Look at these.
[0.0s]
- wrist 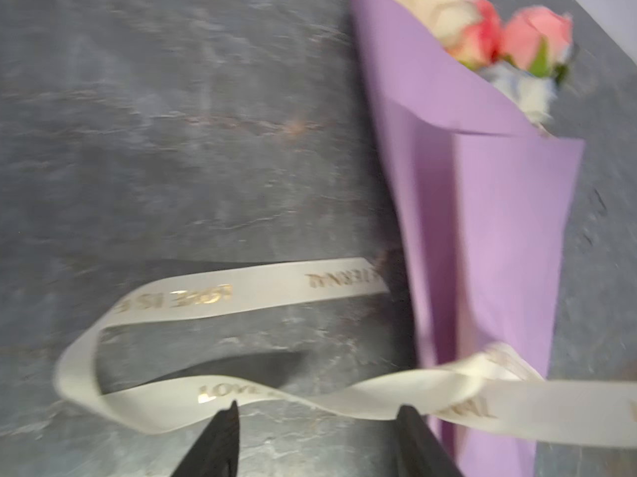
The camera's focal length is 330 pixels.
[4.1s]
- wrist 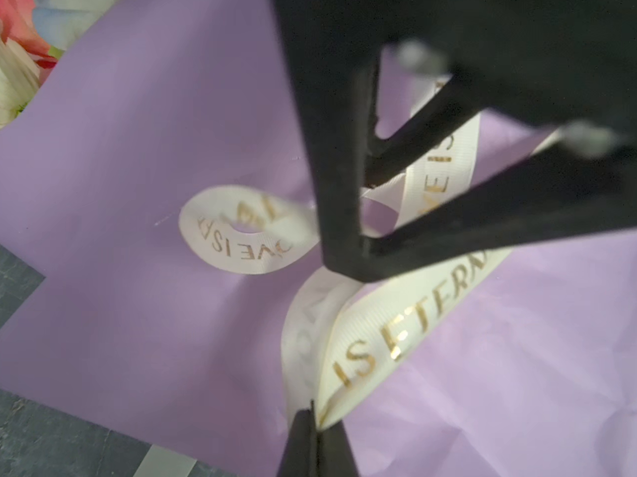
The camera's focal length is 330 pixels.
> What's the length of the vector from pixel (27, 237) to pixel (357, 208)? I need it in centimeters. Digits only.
19.1
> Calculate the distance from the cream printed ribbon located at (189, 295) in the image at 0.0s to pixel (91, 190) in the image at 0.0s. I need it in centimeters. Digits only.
7.3
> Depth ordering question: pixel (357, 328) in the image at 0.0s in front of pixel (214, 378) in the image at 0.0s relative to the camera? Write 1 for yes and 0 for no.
0
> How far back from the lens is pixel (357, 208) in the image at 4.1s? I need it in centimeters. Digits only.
6.4
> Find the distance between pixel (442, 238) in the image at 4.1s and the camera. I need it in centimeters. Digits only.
6.8
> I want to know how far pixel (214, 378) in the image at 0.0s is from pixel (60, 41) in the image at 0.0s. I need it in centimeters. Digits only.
19.1
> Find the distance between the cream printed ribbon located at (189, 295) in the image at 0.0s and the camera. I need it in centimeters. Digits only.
19.0
